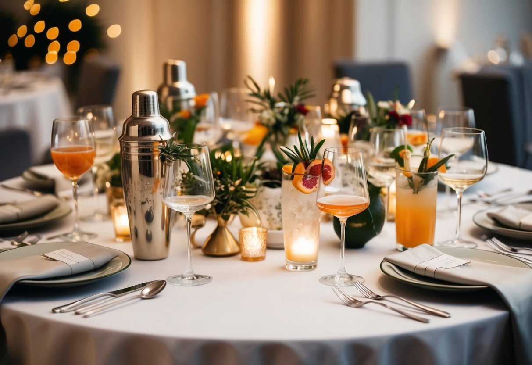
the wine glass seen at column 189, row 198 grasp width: 0.07 m
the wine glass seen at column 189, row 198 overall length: 0.20 m
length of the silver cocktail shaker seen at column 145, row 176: 0.26 m
